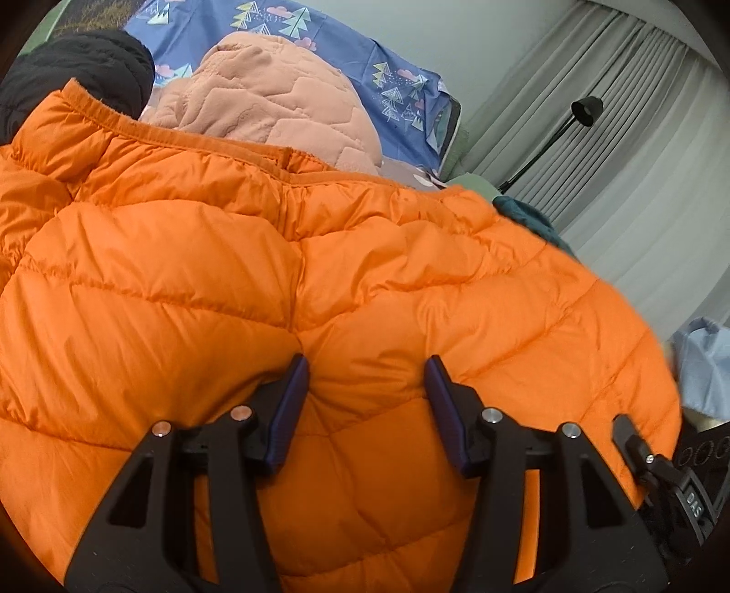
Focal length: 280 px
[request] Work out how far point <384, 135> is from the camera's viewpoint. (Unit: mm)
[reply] 995
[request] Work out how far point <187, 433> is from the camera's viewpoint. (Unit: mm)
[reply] 62
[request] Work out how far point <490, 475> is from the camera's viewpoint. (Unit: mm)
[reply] 50
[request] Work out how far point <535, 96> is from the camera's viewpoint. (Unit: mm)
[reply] 1025
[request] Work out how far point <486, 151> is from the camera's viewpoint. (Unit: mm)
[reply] 1310
